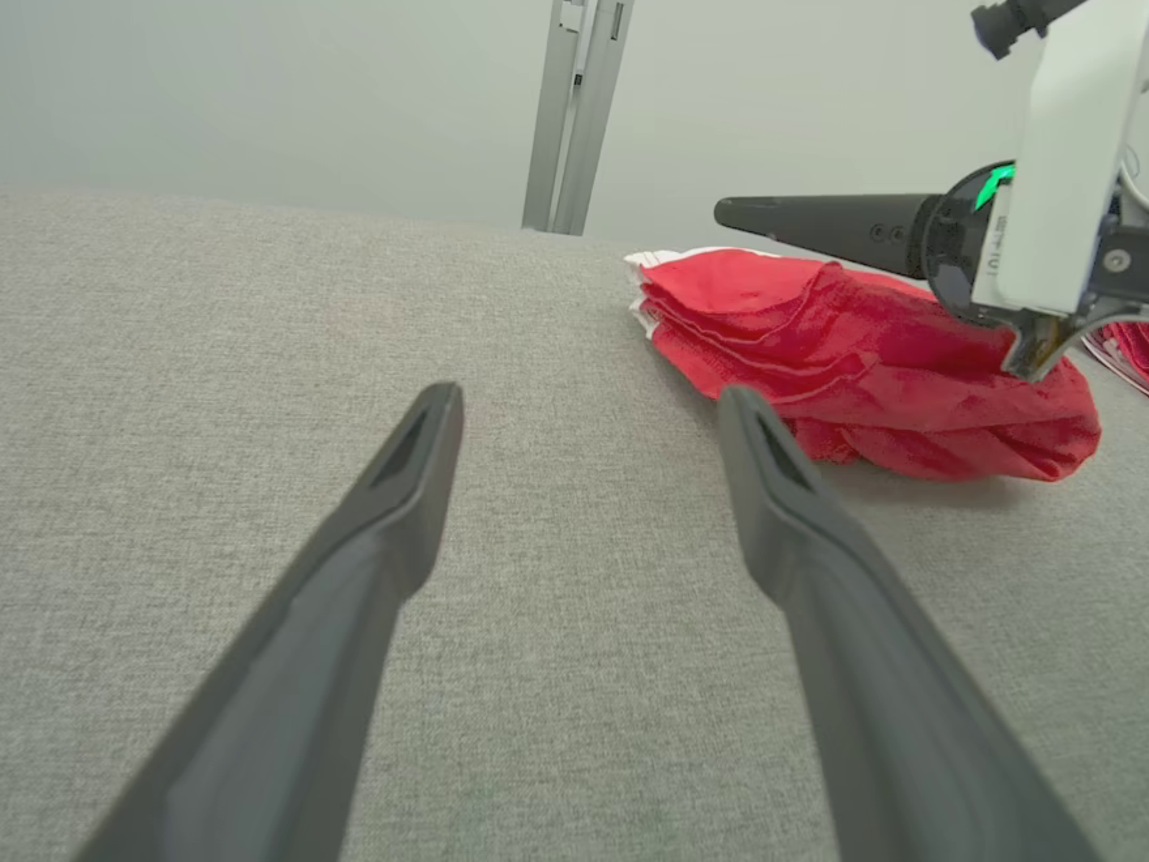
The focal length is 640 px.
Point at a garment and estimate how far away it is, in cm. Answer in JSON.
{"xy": [858, 367], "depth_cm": 26.4}
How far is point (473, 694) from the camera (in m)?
0.184
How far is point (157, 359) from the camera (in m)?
0.266
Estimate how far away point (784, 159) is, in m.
0.786
